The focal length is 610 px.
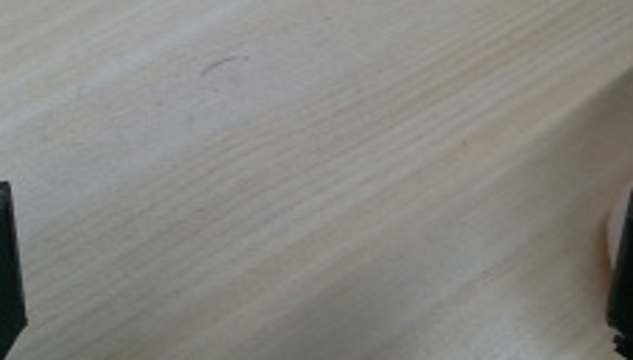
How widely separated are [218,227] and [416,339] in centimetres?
4.8

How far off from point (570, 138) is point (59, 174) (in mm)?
123

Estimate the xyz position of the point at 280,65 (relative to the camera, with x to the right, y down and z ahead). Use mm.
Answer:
(-9, -27, 144)

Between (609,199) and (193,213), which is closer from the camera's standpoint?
(193,213)

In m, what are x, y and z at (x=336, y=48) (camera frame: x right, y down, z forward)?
(0.004, -0.032, 0.149)

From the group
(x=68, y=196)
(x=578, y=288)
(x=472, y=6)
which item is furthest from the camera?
(x=472, y=6)

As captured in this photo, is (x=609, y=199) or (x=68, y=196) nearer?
(x=68, y=196)

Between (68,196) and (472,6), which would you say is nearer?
(68,196)

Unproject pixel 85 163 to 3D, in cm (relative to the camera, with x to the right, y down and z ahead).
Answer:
(-5.0, -0.4, 12.5)

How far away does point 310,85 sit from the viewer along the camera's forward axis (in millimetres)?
144

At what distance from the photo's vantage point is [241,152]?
0.134 m

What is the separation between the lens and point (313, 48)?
14.8cm

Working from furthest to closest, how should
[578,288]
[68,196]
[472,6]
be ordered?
[472,6], [578,288], [68,196]

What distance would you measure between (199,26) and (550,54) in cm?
9.3

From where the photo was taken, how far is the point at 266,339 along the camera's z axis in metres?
0.122

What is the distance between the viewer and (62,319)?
11.3 cm

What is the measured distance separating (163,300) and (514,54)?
4.30 inches

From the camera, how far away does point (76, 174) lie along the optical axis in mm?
123

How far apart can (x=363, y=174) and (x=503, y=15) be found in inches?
2.52

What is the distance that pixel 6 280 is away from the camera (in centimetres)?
8.2

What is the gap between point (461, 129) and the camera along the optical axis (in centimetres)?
15.1

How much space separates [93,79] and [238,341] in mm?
66

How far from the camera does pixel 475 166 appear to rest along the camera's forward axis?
0.148m
